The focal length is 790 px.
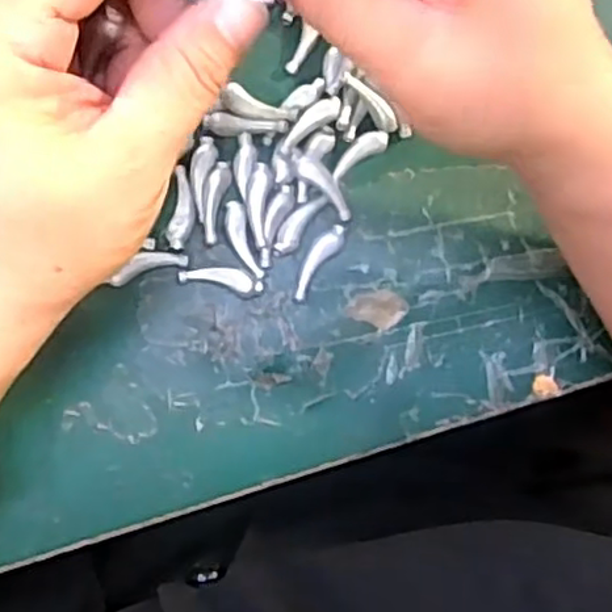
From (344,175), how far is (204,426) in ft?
0.343

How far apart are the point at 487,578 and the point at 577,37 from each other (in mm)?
147

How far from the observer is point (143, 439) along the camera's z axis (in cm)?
28.2

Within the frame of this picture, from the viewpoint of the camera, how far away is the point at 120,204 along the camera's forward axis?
19.9 cm

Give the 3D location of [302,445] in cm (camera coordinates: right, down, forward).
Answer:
(-0.1, 5.0, 28.7)

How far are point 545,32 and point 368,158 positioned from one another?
0.107 meters

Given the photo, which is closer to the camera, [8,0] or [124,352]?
[8,0]

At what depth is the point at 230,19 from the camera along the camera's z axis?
198 millimetres

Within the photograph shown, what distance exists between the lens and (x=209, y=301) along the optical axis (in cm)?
28.6

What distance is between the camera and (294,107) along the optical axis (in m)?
0.287

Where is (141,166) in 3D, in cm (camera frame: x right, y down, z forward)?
(-4.1, -3.5, 19.7)

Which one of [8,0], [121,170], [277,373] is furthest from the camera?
[277,373]

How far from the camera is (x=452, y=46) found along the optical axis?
19.4cm

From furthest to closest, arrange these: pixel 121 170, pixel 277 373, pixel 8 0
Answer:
pixel 277 373
pixel 121 170
pixel 8 0

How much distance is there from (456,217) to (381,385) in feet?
0.226

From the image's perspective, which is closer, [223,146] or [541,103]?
[541,103]

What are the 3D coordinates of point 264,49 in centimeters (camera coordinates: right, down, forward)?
(-1.6, -9.8, 29.6)

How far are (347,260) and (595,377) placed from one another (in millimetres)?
104

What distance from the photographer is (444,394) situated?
0.958ft

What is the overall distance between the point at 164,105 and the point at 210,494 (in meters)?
0.145

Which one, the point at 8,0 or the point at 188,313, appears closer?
the point at 8,0

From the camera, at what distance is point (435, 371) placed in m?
0.293

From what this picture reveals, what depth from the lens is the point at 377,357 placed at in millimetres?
291
